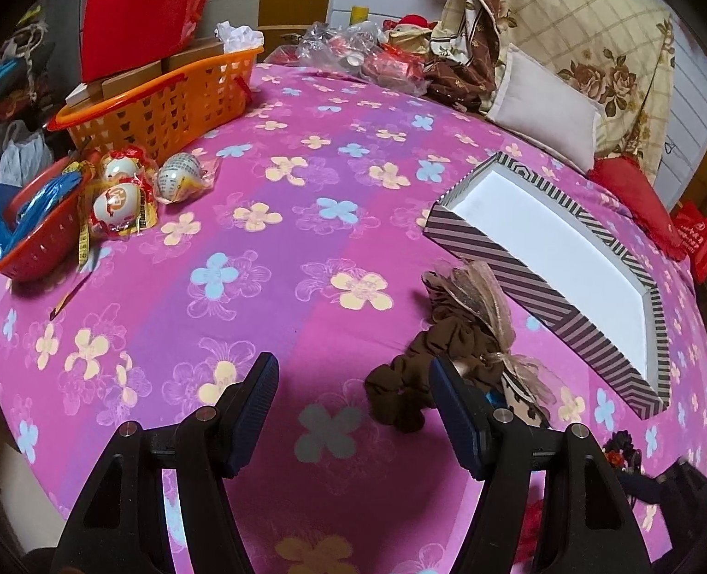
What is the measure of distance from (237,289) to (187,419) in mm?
132

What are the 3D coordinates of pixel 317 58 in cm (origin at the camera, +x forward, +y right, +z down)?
(56.7, -9.5, -60.5)

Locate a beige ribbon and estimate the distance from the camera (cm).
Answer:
[491, 298], 14.2 cm

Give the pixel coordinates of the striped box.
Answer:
(495, 266)

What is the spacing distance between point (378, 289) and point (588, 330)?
0.595 ft

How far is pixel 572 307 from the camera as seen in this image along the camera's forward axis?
175mm

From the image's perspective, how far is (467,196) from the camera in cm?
29.7

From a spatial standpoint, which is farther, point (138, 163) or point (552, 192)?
point (552, 192)

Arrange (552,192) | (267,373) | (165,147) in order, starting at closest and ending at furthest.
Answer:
(267,373), (165,147), (552,192)

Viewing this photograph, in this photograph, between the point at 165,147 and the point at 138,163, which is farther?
the point at 165,147

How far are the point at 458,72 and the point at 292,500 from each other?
0.977 meters

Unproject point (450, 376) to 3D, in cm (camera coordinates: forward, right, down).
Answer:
(9.8, 3.6, 3.3)

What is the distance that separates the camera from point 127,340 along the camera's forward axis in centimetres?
15.0

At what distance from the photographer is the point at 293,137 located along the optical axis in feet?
1.107

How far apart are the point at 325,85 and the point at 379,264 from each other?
0.530 m

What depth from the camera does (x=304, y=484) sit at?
0.403 ft

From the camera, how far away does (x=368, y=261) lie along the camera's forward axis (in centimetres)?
22.1

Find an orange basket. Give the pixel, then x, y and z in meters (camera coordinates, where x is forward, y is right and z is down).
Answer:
(172,101), at (0.236, -0.218, -0.226)

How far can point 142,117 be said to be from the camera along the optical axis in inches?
7.94

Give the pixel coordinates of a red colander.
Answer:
(29, 248)

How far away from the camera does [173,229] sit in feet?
0.705
